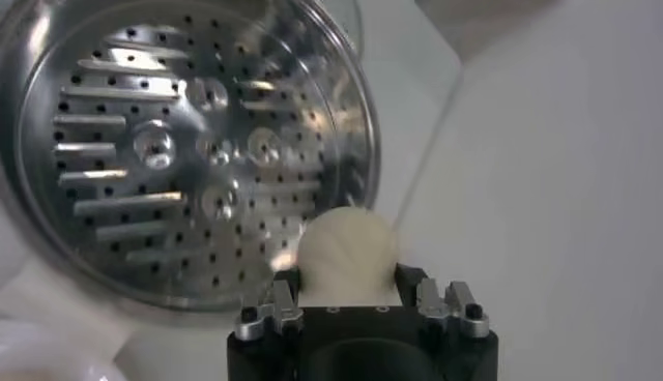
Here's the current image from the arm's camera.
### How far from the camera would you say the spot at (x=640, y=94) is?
approximately 44.3 cm

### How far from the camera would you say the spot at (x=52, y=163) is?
approximately 25.9 cm

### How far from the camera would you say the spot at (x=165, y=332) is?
approximately 41.9 cm

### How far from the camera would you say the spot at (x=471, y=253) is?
approximately 48.4 cm

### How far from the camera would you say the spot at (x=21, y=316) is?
approximately 21.2 cm

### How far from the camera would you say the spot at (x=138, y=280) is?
approximately 28.2 cm

